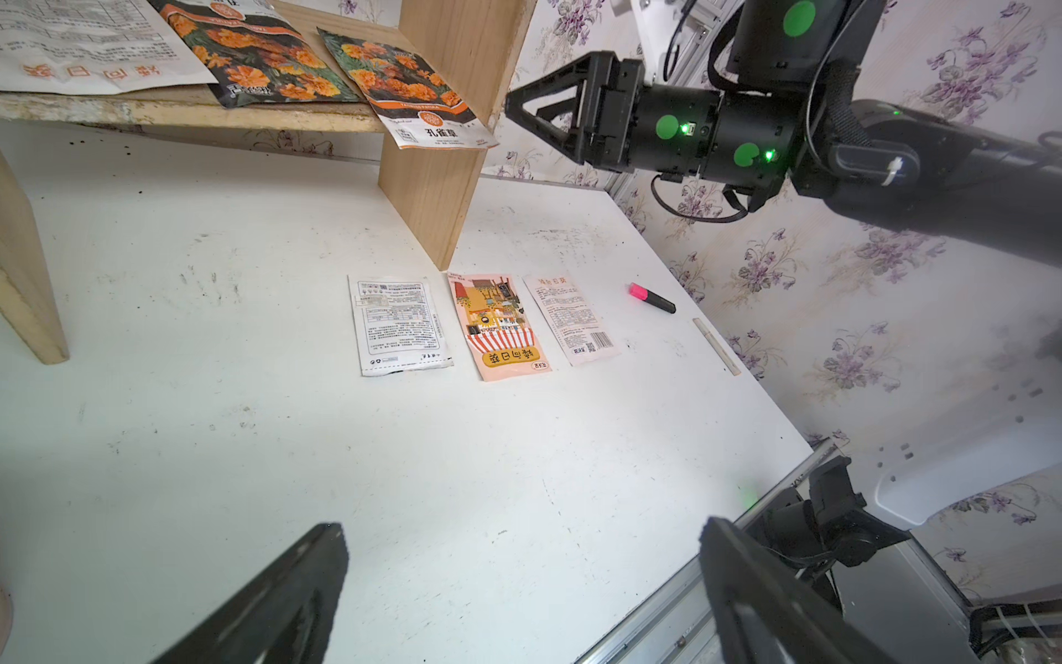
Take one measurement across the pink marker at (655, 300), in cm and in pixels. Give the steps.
Actual size ~ 10.7 cm
Endpoints: (629, 287), (675, 310)
Apparent size = sqrt((675 - 629)**2 + (310 - 287)**2) = 51 px
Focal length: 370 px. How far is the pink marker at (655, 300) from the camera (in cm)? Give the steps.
Depth = focal length * actual size / apparent size = 370 * 10.7 / 51 = 77.6 cm
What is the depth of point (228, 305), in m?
0.396
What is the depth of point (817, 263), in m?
0.718
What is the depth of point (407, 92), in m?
0.374
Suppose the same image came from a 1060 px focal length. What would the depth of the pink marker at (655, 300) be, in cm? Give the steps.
Depth = focal length * actual size / apparent size = 1060 * 10.7 / 51 = 222.4 cm
